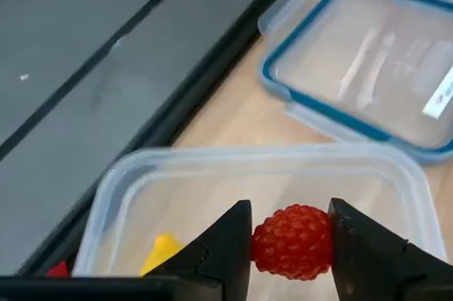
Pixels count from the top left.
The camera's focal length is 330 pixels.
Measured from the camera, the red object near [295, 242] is 8.9 cm away.
